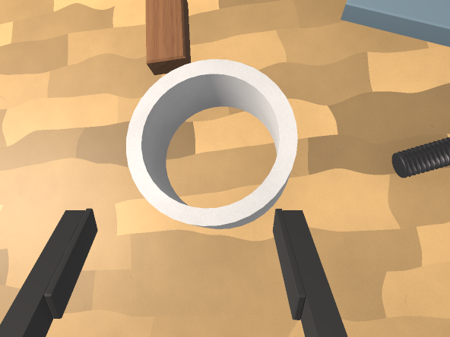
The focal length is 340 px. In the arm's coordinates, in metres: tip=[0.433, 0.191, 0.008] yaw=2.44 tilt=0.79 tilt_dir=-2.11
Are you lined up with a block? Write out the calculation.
Block: pixel (167, 31)
Spot straight below the gripper: (207, 225)
Error right in the picture ≈ -0.033 m
Error up in the picture ≈ 0.135 m
Picture right, in the arm's axes = (cos(yaw), sin(yaw)) = (cos(2.44), sin(2.44)) = (-0.764, 0.645)
Picture up, in the arm's axes = (-sin(yaw), cos(yaw)) = (-0.645, -0.764)
Move = error right × picture right + error up × picture up = -0.033 × (-0.764, 0.645) + 0.135 × (-0.645, -0.764) = (-0.062, -0.124) m
Target = tip + move = (0.433, 0.191) + (-0.062, -0.124) = (0.371, 0.067) m
Distance to move = √((-0.062)² + (-0.124)²) = 0.139 m
Lined up (within 0.02 m)? 0.139 ≥ 0.02, so no
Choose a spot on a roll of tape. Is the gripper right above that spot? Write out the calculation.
Roll of tape: pixel (194, 98)
Spot straight below the gripper: (207, 225)
Error right in the picture ≈ -0.012 m
Error up in the picture ≈ 0.083 m
Picture right, in the arm's axes = (cos(yaw), sin(yaw)) = (cos(2.44), sin(2.44)) = (-0.764, 0.645)
Picture up, in the arm's axes = (-sin(yaw), cos(yaw)) = (-0.645, -0.764)
Move = error right × picture right + error up × picture up = -0.012 × (-0.764, 0.645) + 0.083 × (-0.645, -0.764) = (-0.044, -0.071) m
Target = tip + move = (0.433, 0.191) + (-0.044, -0.071) = (0.389, 0.120) m
Distance to move = √((-0.044)² + (-0.071)²) = 0.084 m
Lined up (within 0.02 m)? 0.084 ≥ 0.02, so no
